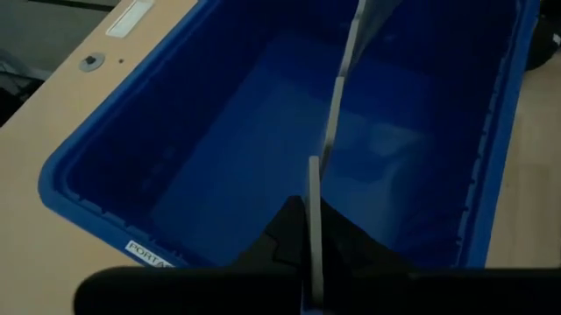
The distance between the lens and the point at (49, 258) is 53.0 cm.
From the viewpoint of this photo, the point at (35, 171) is 63.8 cm away.
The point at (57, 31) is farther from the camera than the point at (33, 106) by 140.0 cm.
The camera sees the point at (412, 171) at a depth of 47.0 cm.
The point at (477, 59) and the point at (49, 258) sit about 85.0 cm from each other.
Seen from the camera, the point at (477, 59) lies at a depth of 47.3 cm.
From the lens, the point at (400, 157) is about 48.6 cm away.
